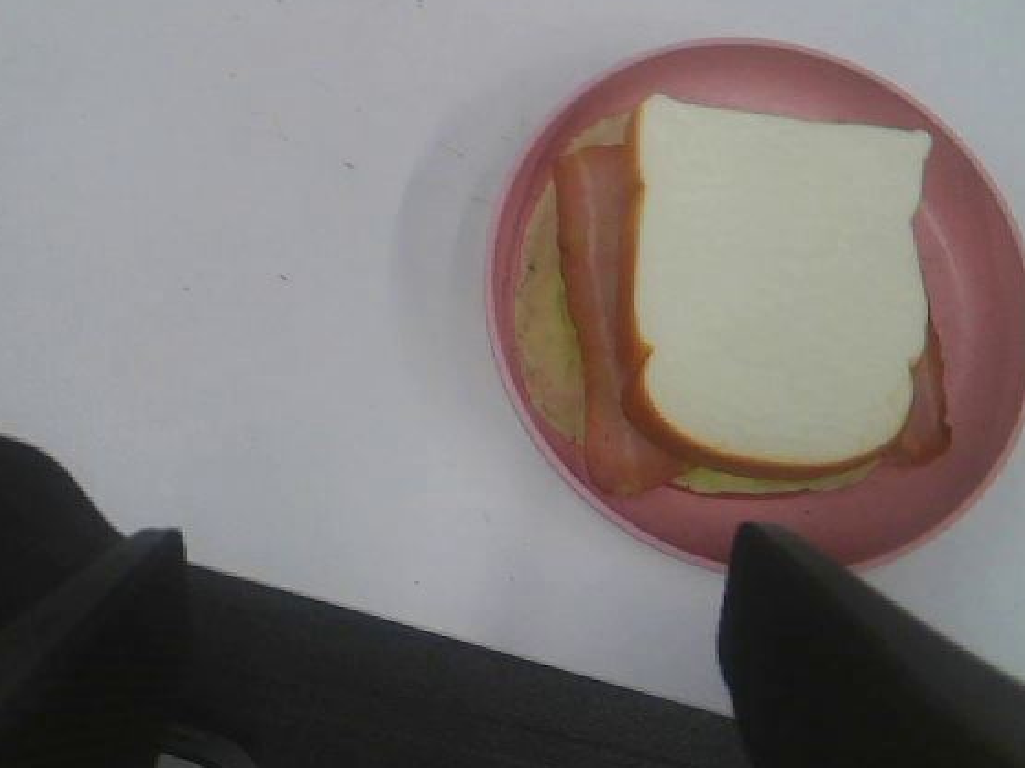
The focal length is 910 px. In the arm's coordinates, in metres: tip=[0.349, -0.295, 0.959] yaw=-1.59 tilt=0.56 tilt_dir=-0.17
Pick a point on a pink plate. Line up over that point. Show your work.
Pink plate: at (976, 266)
Going straight down, the gripper lands at: (388, 551)
Offset right in the picture ≈ 0.227 m
Offset up in the picture ≈ 0.108 m
Picture right, in the arm's axes = (cos(yaw), sin(yaw)) = (cos(-1.59), sin(-1.59)) = (-0.019, -1.000)
Picture up, in the arm's axes = (-sin(yaw), cos(yaw)) = (1.000, -0.019)
Move = offset right × picture right + offset up × picture up = 0.227 × (-0.019, -1.000) + 0.108 × (1.000, -0.019) = (0.104, -0.229) m
New position = tip + move = (0.349, -0.295) + (0.104, -0.229) = (0.453, -0.524) m
Length of the move = √(0.104² + (-0.229)²) = 0.252 m
Lined up to begin with (within 0.02 m)? 0.252 ≥ 0.02, so no
